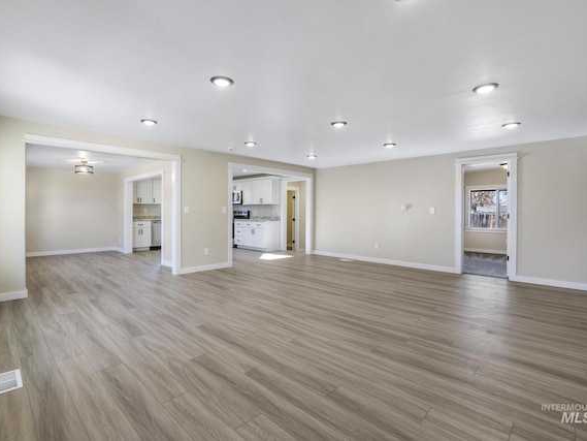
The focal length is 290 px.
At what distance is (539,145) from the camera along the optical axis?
4.99 metres

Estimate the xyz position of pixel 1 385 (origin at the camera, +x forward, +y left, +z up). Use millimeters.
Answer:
(1929, 2010, -1135)

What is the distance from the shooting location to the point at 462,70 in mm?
2491

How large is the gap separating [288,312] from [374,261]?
4131 mm

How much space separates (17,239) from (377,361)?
463 cm

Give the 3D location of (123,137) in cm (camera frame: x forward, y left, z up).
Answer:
(462, 278, 134)

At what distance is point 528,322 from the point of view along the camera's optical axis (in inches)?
127

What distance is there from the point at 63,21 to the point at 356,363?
3.15 meters

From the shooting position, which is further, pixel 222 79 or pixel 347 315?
pixel 347 315

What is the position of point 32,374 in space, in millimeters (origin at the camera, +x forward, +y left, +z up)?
(2073, 1926, -1133)

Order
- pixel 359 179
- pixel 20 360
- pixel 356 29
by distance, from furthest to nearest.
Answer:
pixel 359 179
pixel 20 360
pixel 356 29

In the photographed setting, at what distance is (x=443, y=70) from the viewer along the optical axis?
8.14 feet

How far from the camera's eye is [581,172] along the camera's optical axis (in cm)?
465

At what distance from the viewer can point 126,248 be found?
26.9ft

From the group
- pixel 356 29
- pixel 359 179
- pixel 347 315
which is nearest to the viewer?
pixel 356 29

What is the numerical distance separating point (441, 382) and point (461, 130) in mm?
3606

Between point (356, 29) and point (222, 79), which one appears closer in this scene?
point (356, 29)

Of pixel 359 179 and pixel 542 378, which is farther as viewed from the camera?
pixel 359 179

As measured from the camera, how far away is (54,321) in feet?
10.1

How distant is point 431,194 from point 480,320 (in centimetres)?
346

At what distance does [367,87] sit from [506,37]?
3.55 ft

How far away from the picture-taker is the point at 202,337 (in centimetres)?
275

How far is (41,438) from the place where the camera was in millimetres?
1484
